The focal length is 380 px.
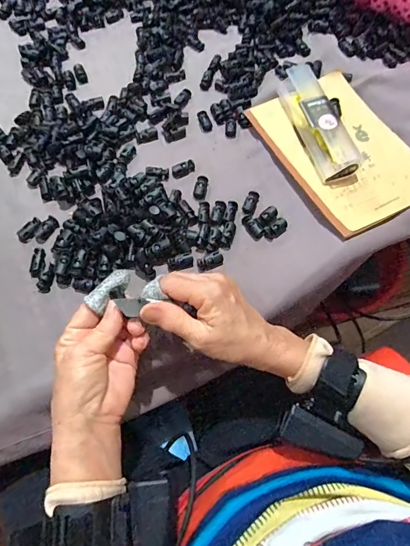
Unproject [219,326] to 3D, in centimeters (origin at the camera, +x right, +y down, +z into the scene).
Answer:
(1.2, 4.5, 32.1)

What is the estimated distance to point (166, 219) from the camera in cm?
41.0

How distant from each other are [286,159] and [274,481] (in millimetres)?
336

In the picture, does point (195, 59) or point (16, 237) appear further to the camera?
point (195, 59)

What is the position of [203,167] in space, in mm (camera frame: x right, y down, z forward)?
(-1, -126, 453)

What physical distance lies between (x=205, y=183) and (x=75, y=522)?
1.105 feet

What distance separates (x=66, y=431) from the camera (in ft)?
0.959

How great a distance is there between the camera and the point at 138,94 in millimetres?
494

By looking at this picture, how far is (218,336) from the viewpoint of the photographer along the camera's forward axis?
32.0 centimetres

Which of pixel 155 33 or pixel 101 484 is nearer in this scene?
pixel 101 484

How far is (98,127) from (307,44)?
1.031 feet

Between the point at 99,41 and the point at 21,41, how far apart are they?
10.8 centimetres

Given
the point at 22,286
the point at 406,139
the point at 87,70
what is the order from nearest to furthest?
the point at 22,286
the point at 406,139
the point at 87,70

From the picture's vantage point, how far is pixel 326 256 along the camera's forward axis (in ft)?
1.330

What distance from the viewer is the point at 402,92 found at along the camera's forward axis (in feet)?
1.568

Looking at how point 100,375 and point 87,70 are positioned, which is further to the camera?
point 87,70

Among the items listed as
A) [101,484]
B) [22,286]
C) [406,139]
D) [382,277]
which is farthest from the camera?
[382,277]

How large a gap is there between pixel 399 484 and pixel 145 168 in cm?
40.6

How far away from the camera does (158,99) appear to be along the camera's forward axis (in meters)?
0.493

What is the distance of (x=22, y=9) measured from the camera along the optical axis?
1.832ft

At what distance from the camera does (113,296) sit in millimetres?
342

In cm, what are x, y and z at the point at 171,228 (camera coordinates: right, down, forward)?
(-3.6, -4.8, 40.9)

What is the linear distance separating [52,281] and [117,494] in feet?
0.686
